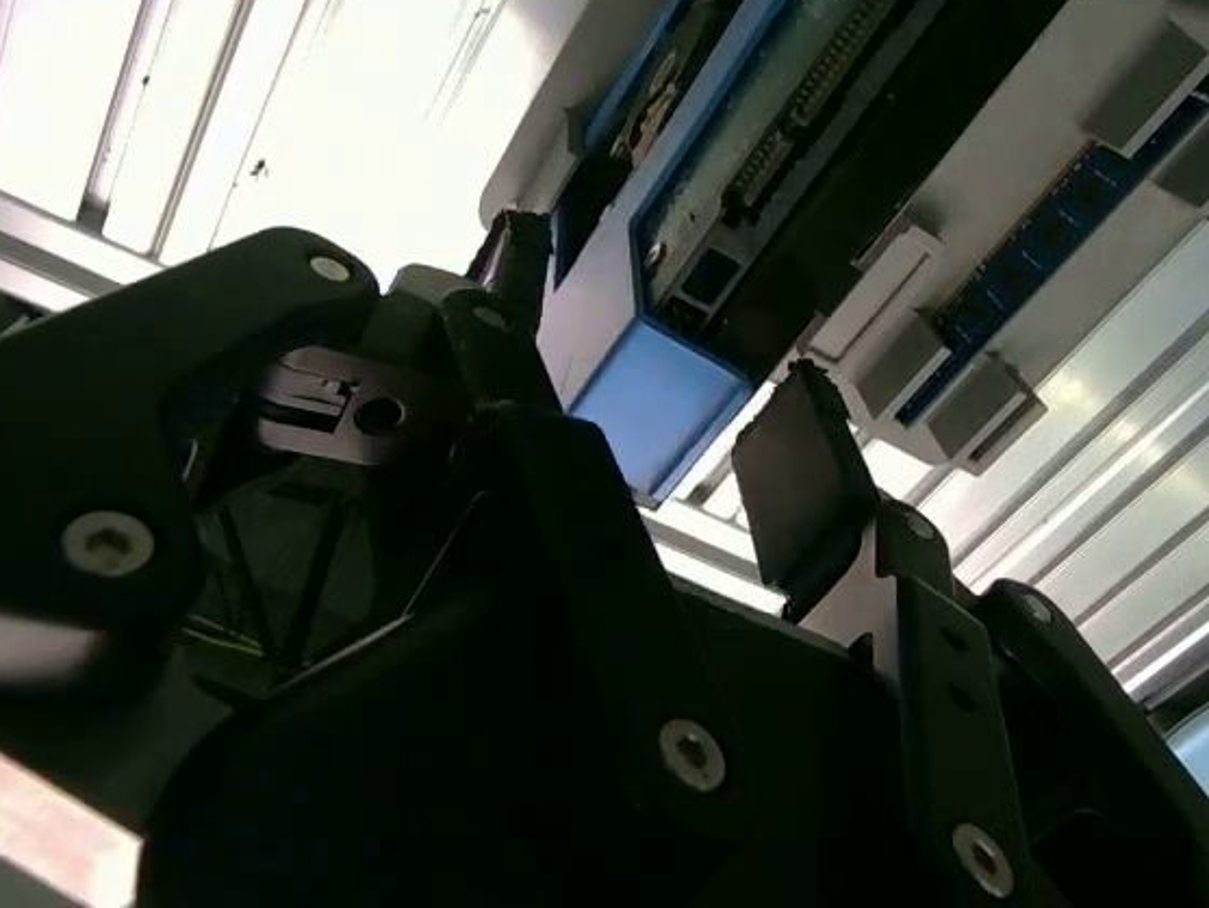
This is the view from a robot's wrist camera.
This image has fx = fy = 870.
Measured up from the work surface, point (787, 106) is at 15 centimetres.
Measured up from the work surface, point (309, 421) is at 19 centimetres.
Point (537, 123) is 0 centimetres above the work surface.
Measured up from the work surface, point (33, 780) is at 24 centimetres.
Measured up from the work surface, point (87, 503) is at 22 centimetres.
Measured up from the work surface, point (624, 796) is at 24 centimetres.
